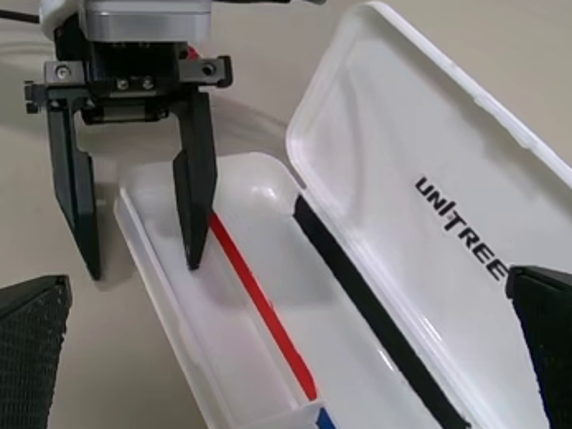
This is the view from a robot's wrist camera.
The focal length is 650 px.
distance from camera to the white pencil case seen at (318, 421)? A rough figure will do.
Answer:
Somewhere near 25 cm.
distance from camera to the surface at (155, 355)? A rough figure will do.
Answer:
Somewhere near 25 cm.
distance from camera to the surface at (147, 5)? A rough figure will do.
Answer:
Somewhere near 22 cm.
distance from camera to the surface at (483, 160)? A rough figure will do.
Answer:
Somewhere near 26 cm.
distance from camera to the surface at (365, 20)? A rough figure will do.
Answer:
Somewhere near 30 cm.
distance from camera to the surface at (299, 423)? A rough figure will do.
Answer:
Somewhere near 24 cm.
